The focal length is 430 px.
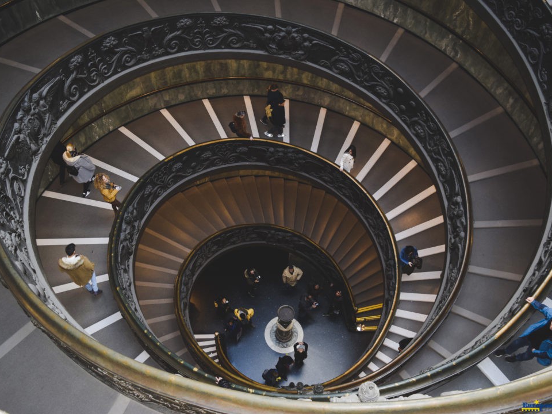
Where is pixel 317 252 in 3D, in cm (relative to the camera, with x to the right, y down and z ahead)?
(132, 145, 1373)

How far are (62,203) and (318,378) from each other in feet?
27.8

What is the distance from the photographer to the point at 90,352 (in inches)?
149

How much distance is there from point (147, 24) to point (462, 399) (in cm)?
950

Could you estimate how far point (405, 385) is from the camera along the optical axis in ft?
19.3

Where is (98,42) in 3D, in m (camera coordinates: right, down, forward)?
(-3.73, -3.46, 8.99)

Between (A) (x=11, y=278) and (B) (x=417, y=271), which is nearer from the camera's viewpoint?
(A) (x=11, y=278)

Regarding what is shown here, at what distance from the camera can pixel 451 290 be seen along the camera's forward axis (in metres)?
7.90

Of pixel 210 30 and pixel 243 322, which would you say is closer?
pixel 210 30

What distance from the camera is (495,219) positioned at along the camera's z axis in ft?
28.1

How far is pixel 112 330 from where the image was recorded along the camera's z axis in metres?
7.76

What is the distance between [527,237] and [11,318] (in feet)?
28.0

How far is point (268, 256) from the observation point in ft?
52.2

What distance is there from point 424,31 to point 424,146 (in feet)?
10.7

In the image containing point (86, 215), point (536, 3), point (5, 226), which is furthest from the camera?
point (86, 215)

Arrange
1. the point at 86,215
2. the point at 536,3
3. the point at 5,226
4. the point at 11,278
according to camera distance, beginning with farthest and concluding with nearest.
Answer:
the point at 86,215 → the point at 536,3 → the point at 5,226 → the point at 11,278

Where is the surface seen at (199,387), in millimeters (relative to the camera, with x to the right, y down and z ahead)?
(-611, 1448, 3441)

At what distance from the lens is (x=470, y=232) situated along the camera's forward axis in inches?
311

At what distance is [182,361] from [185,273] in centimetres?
481

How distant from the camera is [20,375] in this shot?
439cm

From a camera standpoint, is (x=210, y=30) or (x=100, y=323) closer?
(x=100, y=323)

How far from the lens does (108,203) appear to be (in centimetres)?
1011

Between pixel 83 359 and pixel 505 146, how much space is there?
912 cm
